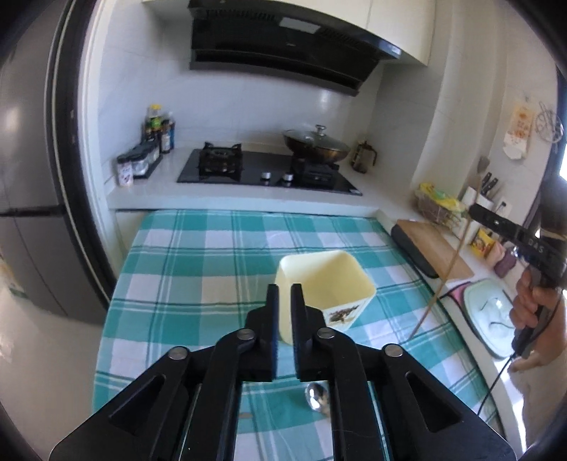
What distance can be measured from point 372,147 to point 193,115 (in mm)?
1006

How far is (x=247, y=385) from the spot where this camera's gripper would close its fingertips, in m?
0.280

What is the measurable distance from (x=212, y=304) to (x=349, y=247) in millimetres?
452

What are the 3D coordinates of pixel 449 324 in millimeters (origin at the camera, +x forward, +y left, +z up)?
(452, -480, -256)

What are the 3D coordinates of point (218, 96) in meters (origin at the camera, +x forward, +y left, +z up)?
(0.924, 0.324, 0.707)

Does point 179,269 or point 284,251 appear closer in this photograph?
point 179,269

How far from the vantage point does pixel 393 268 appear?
2.042 ft

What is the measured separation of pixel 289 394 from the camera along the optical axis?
0.978 ft

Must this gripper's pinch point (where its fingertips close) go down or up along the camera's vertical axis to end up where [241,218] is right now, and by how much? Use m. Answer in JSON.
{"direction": "up", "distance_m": 0.087}

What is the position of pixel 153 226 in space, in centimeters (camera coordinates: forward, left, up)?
(57.0, 37.7, 2.6)

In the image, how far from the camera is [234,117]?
1019 millimetres

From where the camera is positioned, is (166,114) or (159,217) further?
(166,114)

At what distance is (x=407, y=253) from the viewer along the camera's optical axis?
66.4 centimetres

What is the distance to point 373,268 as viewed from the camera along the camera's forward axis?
0.606 m

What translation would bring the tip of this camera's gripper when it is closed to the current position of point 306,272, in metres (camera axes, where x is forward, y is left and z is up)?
(0.304, -0.050, -0.042)

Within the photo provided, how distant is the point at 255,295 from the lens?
461mm

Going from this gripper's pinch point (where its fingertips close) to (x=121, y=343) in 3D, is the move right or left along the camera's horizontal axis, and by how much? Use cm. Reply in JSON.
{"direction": "left", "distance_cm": 29.8}

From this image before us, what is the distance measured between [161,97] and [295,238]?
983 millimetres

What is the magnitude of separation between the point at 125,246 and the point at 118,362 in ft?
1.834

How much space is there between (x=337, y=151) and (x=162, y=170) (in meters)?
0.721

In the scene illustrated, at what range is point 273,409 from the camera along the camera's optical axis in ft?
0.892

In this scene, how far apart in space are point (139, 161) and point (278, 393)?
2.638ft

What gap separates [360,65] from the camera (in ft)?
2.583

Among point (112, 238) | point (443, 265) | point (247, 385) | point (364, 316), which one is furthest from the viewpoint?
point (112, 238)

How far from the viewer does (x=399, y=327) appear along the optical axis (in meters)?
0.444

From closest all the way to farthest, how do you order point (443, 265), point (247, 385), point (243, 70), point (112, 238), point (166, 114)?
point (247, 385) → point (443, 265) → point (112, 238) → point (243, 70) → point (166, 114)

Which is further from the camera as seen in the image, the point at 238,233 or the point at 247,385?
the point at 238,233
